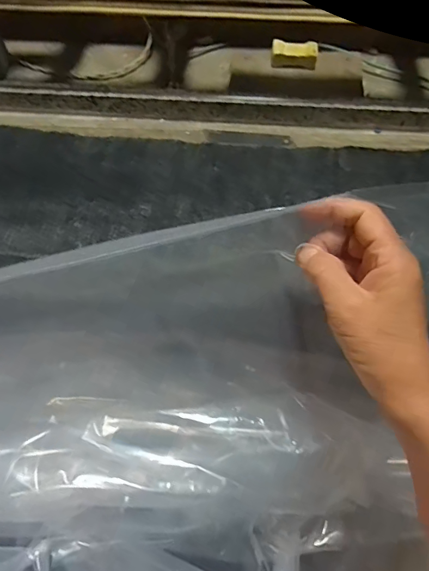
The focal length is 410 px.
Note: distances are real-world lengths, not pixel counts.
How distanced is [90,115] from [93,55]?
3.96 inches

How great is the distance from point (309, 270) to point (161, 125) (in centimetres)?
27.2

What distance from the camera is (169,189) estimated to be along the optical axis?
0.417 meters

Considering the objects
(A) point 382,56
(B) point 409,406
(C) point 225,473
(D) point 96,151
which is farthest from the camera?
(A) point 382,56

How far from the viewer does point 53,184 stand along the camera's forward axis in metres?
0.422

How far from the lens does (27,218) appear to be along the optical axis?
0.410 m

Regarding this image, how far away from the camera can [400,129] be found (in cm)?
44.7

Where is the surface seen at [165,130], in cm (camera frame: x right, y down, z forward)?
(-5.3, -17.0, 45.3)

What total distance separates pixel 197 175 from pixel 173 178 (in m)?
0.025

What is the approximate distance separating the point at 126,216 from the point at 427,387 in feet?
0.975

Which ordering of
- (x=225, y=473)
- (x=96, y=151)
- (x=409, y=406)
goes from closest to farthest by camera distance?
(x=409, y=406)
(x=225, y=473)
(x=96, y=151)

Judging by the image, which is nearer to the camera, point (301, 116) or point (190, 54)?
point (301, 116)

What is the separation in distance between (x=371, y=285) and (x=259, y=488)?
0.780 ft

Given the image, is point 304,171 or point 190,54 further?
point 190,54

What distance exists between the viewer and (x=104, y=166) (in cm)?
43.5

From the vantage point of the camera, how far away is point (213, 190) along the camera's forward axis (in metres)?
0.415

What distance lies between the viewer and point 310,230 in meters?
0.299

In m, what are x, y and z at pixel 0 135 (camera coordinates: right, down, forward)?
(-0.233, -0.164, 0.451)

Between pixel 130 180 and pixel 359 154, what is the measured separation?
23.6 cm

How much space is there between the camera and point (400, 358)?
0.244 m

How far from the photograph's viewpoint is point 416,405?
9.57 inches

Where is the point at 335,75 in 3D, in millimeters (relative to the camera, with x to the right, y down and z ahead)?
(134, -232, 456)
